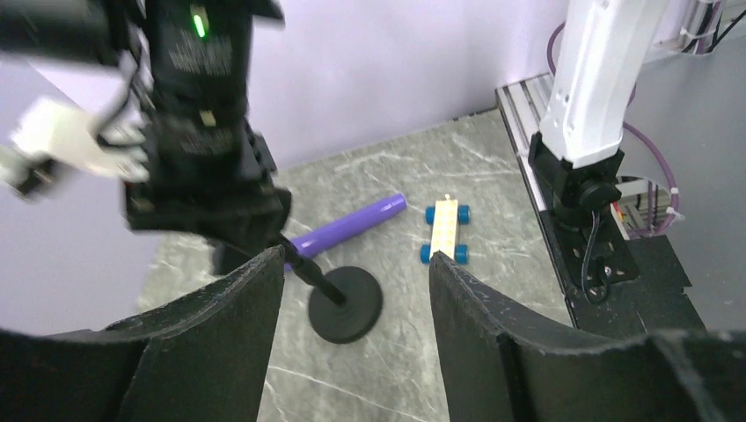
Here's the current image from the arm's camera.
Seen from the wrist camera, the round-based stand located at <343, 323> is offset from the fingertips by 3 cm left.
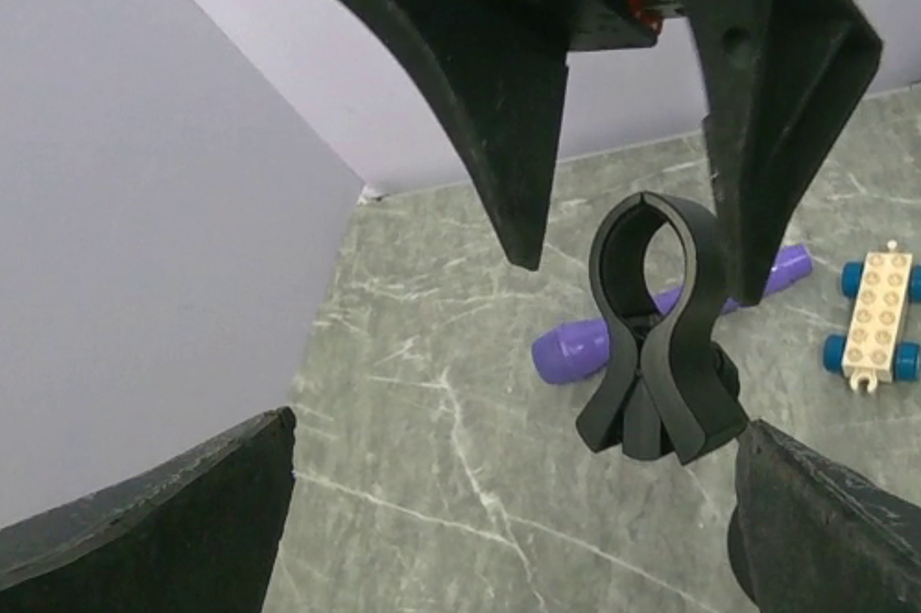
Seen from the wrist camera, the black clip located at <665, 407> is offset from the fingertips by 5 cm right.
